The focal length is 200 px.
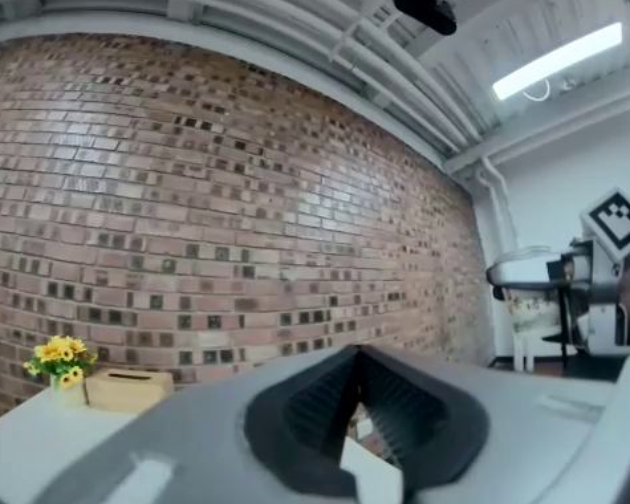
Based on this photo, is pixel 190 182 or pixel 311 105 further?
pixel 311 105

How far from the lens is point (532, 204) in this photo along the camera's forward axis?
1366 mm

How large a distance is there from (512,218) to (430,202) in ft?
3.717

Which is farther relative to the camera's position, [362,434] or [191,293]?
[362,434]

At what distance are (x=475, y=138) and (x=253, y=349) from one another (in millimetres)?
2388

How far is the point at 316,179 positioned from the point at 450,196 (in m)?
1.579

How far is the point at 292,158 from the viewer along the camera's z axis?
892mm

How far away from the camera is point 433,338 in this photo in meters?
1.118

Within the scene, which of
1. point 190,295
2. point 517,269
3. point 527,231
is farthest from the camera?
point 527,231

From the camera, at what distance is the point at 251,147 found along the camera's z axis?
0.805 meters

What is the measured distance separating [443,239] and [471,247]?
673 mm

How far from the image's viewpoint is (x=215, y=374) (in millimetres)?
583

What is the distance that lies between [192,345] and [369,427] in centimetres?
85.9

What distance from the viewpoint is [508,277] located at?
14.4 centimetres

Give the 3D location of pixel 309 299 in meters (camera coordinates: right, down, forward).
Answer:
(-0.023, 0.189, 0.797)

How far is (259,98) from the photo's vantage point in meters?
0.866

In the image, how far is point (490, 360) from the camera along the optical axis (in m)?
1.552

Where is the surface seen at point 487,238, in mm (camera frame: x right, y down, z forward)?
(2132, -169, 1942)

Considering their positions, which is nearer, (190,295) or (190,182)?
(190,295)

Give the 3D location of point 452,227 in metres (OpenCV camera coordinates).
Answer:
(1.270, -0.228, 1.578)

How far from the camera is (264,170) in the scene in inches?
32.11

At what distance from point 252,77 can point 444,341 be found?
2.063 meters

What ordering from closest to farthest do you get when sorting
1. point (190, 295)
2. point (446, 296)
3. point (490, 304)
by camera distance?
point (190, 295) → point (446, 296) → point (490, 304)
